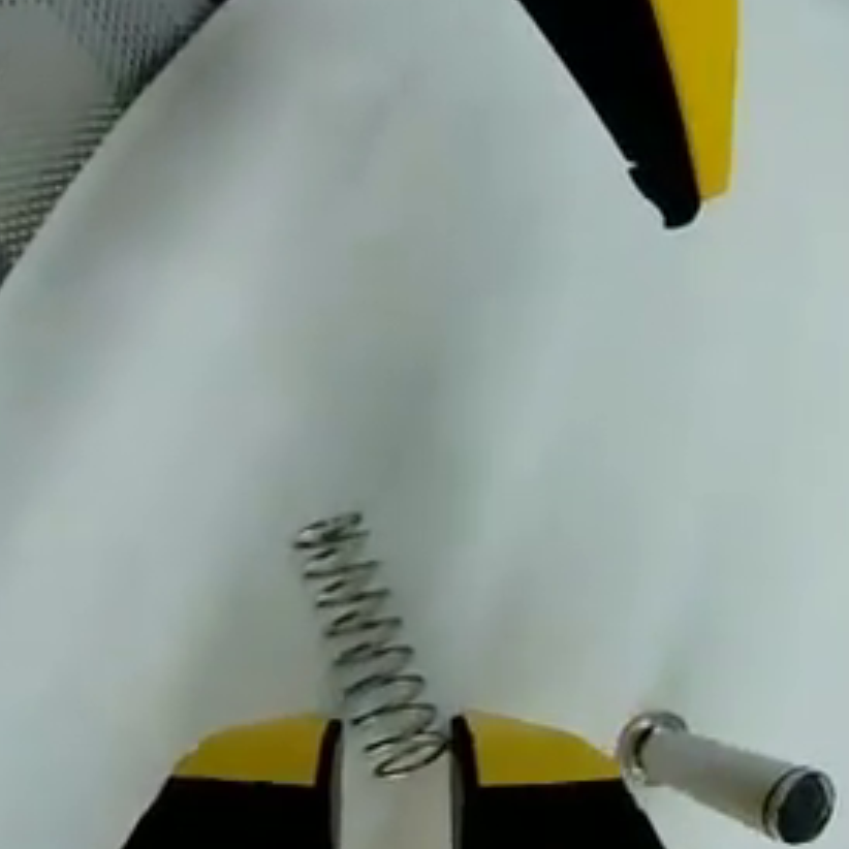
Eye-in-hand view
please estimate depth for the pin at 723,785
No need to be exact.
about 3 in

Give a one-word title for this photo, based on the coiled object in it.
Spring

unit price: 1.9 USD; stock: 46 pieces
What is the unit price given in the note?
The unit price is 1.9 USD.

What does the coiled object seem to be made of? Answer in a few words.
Shiny metal wire

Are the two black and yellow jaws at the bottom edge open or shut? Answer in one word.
Open

